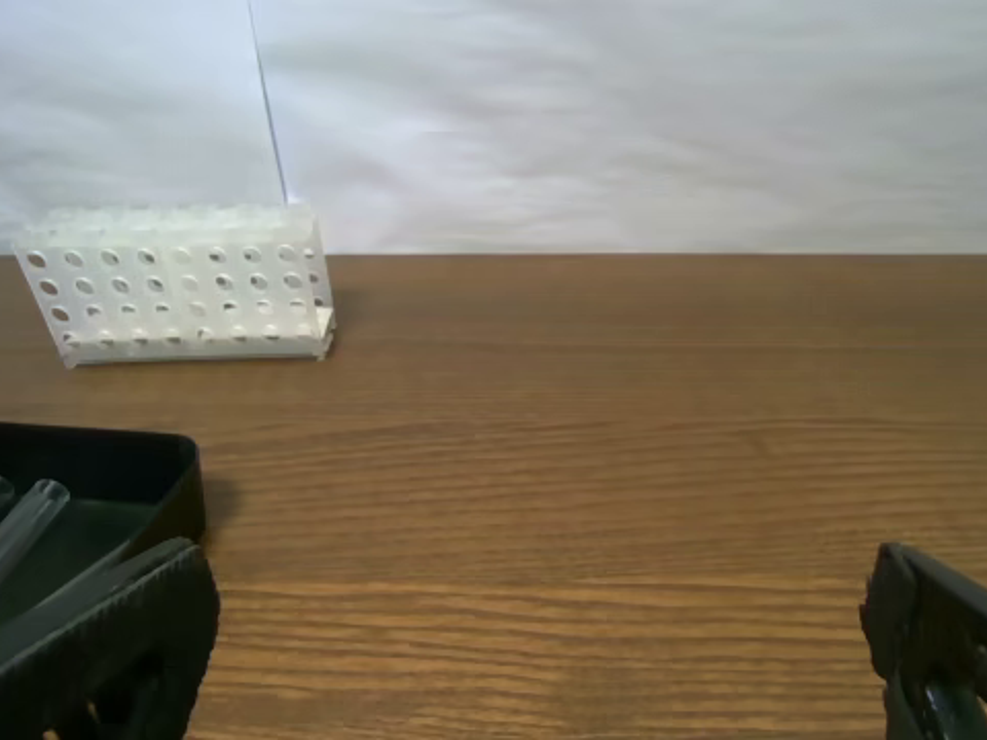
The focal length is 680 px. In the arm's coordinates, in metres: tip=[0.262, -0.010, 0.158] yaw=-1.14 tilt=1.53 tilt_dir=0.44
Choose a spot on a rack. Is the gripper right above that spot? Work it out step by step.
Rack: pixel (177, 282)
Where the gripper would land: below the image
Error right in the image ≈ -0.242 m
Error up in the image ≈ 0.331 m
Image right, in the arm's axes = (cos(yaw), sin(yaw)) = (cos(-1.14), sin(-1.14)) = (0.418, -0.909)
Image up, in the arm's axes = (-sin(yaw), cos(yaw)) = (0.909, 0.418)
Move = error right × image right + error up × image up = -0.242 × (0.418, -0.909) + 0.331 × (0.909, 0.418) = (0.200, 0.358) m
New position = tip + move = (0.262, -0.010) + (0.200, 0.358) = (0.462, 0.348) m
Distance to move = √(0.200² + 0.358²) = 0.410 m
Lined up (within 0.02 m)? 0.410 ≥ 0.02, so no
